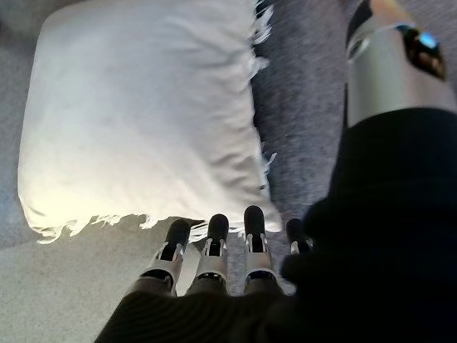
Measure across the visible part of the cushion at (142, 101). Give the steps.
Actual size ≈ 31.0 cm
Edges: (26, 106), (252, 97)
Size in pixels = √((252 - 26)² + (106 - 97)²) = 226 px
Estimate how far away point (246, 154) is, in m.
0.293
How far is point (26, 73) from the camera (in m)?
0.427
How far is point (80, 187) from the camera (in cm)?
33.9
